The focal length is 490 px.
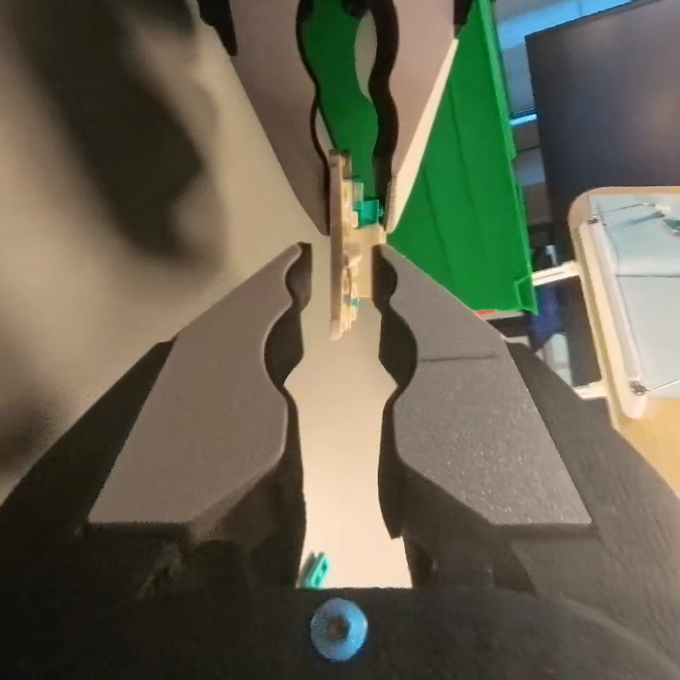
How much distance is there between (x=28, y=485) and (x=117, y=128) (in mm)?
112

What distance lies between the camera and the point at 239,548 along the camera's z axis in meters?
0.07

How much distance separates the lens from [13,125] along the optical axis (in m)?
0.11

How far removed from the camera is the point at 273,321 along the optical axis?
10.1 centimetres

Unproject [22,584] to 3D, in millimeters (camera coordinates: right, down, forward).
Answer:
(-38, 28, 61)

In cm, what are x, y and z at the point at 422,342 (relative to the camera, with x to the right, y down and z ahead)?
(1.6, 0.0, 9.6)

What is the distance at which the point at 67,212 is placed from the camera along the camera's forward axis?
0.12 m

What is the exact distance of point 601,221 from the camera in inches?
19.05

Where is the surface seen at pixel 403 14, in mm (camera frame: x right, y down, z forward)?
(19, -96, 133)

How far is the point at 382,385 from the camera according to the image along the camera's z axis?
1.092 feet

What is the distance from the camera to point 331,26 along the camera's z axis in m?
0.25

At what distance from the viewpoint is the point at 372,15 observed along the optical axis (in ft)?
0.48

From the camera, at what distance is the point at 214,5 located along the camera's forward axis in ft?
0.42
